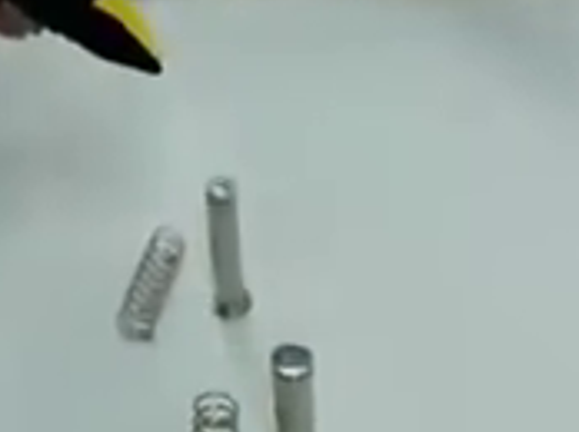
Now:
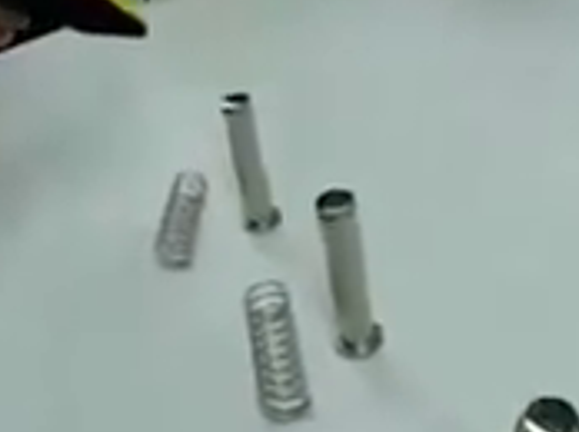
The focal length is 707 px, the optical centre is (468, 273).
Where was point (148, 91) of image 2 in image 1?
[159, 109]
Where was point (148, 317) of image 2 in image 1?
[100, 387]
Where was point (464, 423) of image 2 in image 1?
out of view
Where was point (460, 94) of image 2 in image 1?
[468, 188]
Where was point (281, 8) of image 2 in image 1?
[312, 37]
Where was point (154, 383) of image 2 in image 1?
out of view
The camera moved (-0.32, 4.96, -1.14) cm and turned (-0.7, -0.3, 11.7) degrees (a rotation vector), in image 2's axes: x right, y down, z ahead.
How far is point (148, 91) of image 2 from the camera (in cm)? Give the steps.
Same point in image 1: (159, 109)
Lens distortion: too large to triangulate
Depth by eye ≈ 40.4 cm
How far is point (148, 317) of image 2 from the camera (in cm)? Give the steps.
Same point in image 1: (100, 387)
Lens distortion: too large to triangulate
Depth by eye ≈ 24.7 cm
